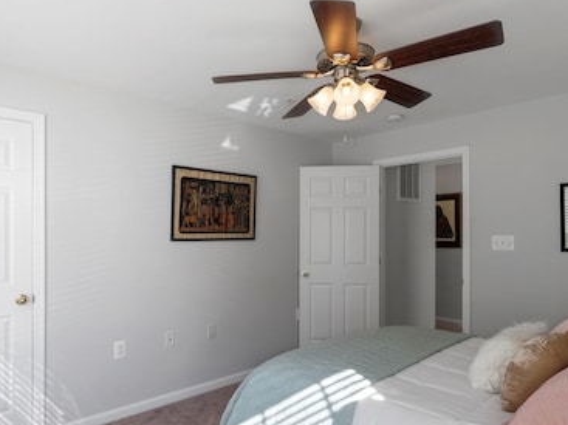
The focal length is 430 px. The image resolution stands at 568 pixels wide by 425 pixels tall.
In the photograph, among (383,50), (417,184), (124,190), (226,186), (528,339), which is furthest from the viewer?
(417,184)

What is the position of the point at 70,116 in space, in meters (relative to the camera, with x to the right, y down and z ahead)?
(-1.45, -0.64, 2.85)

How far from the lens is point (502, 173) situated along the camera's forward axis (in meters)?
3.57

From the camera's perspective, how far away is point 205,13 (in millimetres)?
2072

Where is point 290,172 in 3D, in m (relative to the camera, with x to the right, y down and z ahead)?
(0.05, -0.39, 4.33)

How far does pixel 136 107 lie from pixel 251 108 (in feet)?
2.96

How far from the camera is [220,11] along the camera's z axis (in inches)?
81.2

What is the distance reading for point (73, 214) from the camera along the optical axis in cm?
282

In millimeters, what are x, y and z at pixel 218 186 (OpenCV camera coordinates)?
(-570, -221, 3687)

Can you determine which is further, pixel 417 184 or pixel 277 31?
pixel 417 184

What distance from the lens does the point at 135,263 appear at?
3.14 metres

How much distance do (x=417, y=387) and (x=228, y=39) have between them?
1956mm

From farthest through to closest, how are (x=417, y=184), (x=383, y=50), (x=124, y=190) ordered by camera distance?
(x=417, y=184), (x=124, y=190), (x=383, y=50)

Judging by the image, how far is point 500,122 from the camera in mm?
3580

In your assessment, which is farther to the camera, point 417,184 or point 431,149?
point 417,184

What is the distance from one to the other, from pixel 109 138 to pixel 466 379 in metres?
2.67

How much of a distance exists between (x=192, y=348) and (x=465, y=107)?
2926mm

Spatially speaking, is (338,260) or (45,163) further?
(338,260)

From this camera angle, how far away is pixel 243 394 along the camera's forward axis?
2090 millimetres

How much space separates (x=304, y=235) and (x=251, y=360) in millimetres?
1321

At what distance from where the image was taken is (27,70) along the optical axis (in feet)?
8.78

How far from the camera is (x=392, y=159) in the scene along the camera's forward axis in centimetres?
425

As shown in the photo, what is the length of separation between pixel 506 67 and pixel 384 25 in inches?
41.1
